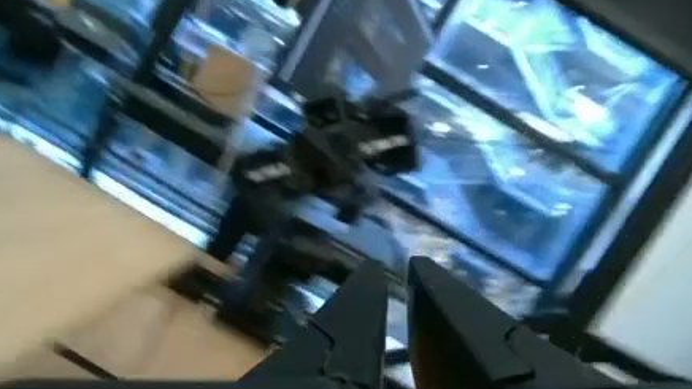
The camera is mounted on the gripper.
Q: Is pixel (x=680, y=30) further away from the camera than pixel (x=154, y=111)?
A: yes
Q: how far away is pixel (x=565, y=365) from the camera in this shot
A: 0.06 metres
Q: Please report the distance between the lens and pixel (x=497, y=113).
A: 3.07 metres
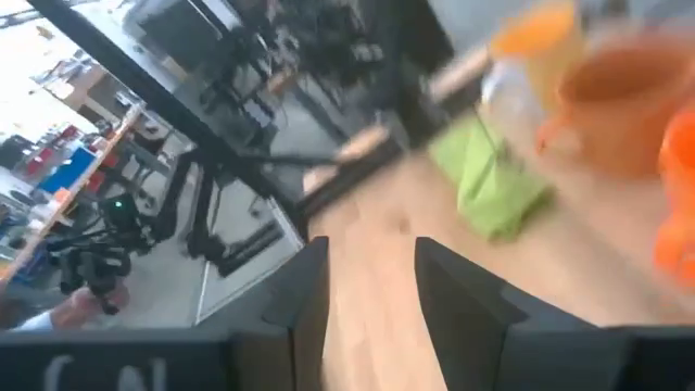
Q: Is pixel (x=465, y=373) further away from the camera than pixel (x=376, y=161)?
A: no
Q: how far away is pixel (x=26, y=197) from the camera in this shot
A: 3.85 metres
Q: Please report the distance between the lens and pixel (x=477, y=207).
A: 0.56 metres
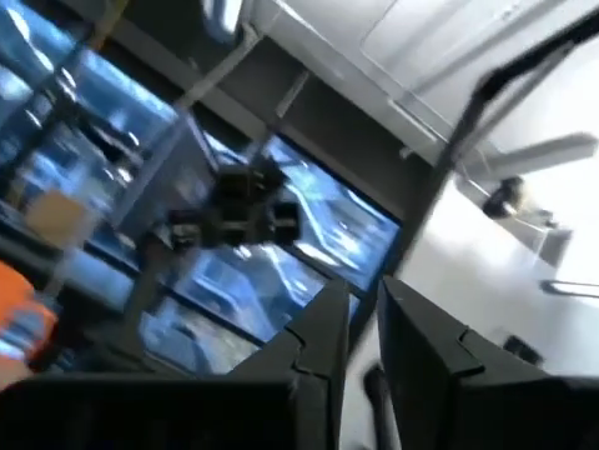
Q: Is pixel (x=421, y=268) further away from the camera than pixel (x=313, y=409)?
A: yes
Q: how far away is pixel (x=443, y=428) from the camera in this shot
A: 0.06 metres
Q: Please report the distance between the lens and pixel (x=84, y=41).
A: 2.78 metres
